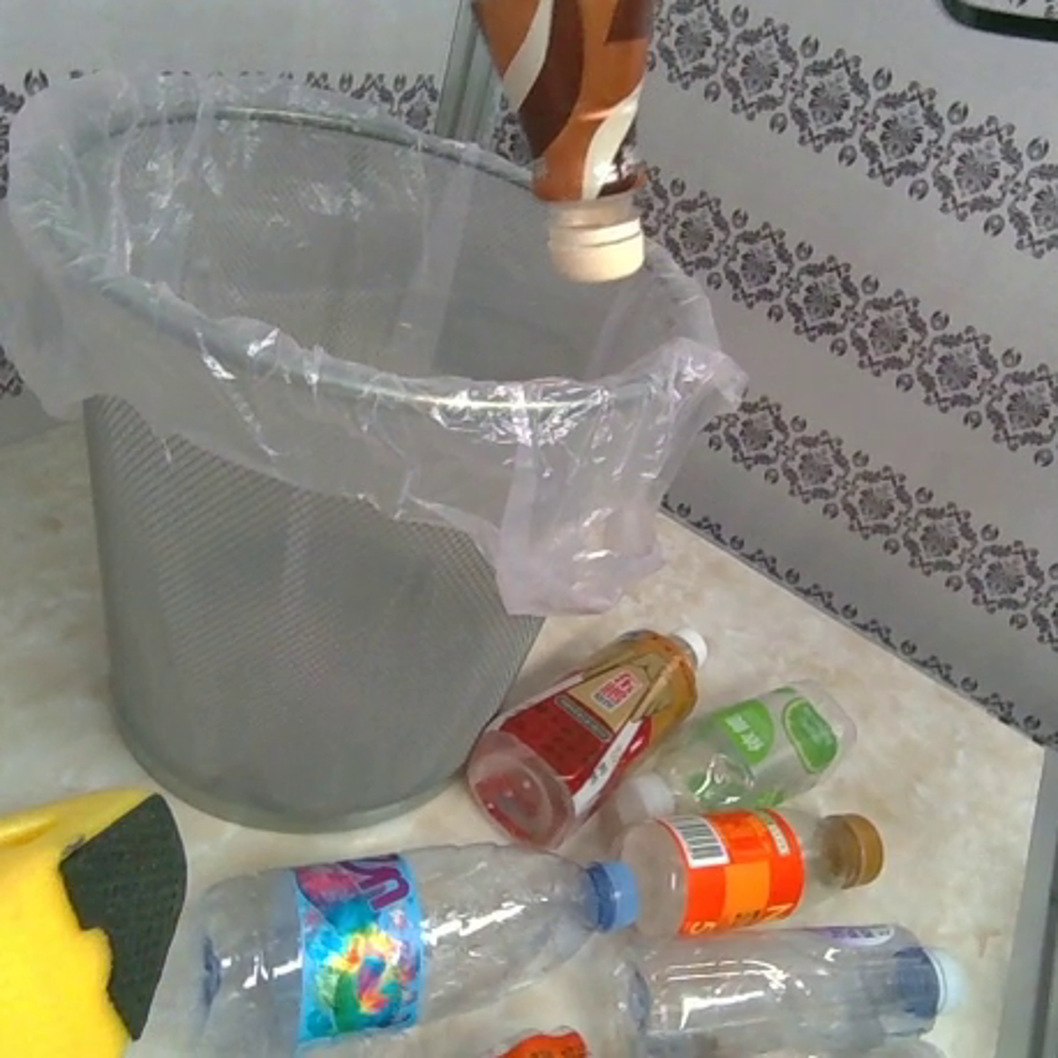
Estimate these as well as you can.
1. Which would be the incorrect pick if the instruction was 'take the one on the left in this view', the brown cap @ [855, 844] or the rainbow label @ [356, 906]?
the brown cap
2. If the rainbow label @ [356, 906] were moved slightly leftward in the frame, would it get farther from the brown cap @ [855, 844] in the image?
yes
